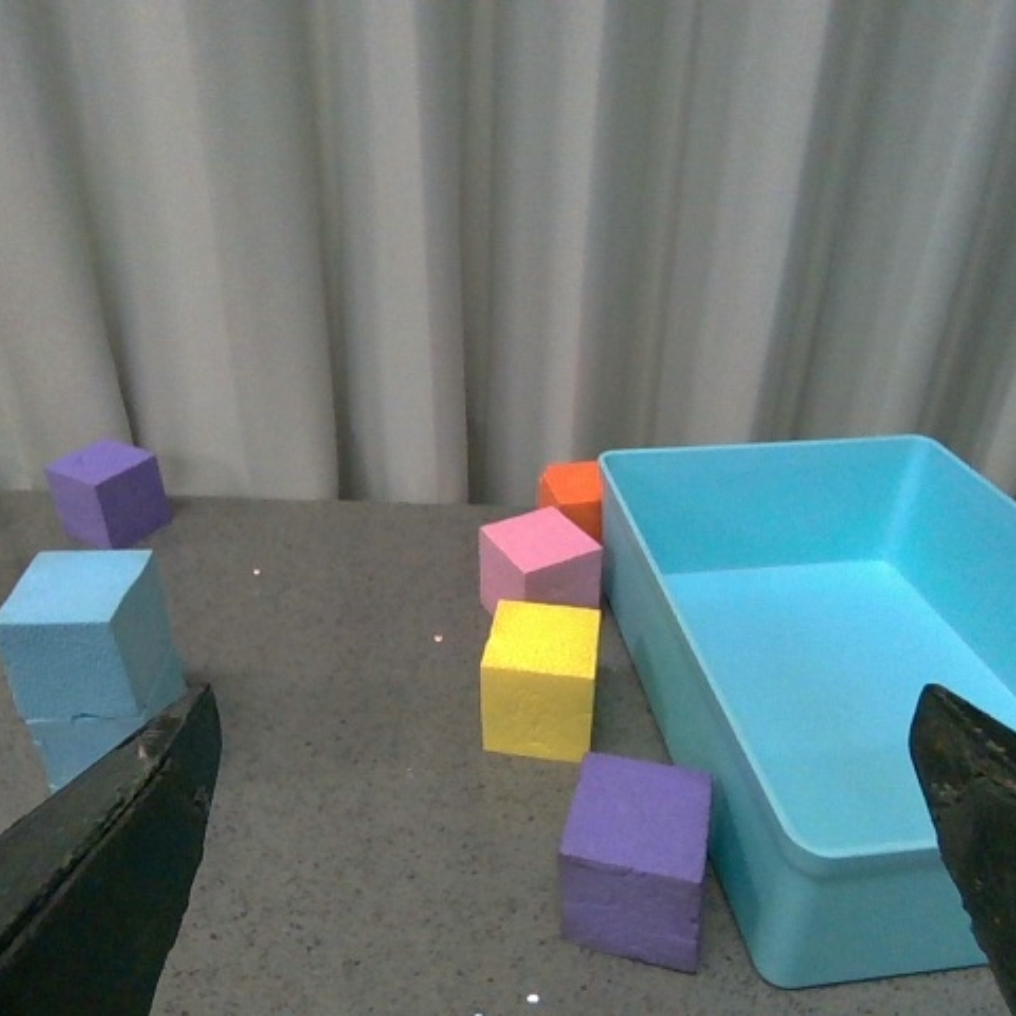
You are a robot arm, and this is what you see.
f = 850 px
how long is the purple cube
Tell me briefly.
It's about 83 millimetres long.
Find the true width of the purple cube. Tell me briefly.
59 millimetres, roughly.
